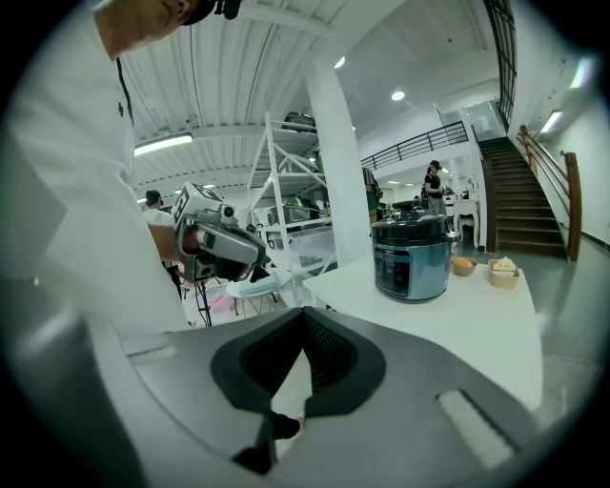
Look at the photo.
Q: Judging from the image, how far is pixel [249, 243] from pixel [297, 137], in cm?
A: 145
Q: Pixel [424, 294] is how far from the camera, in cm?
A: 31
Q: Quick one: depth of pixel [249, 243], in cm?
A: 17
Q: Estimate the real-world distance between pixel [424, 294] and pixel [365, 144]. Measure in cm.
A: 844
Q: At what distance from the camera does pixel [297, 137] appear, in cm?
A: 123
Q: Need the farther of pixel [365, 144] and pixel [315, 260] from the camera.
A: pixel [365, 144]
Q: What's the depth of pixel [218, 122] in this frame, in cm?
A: 181
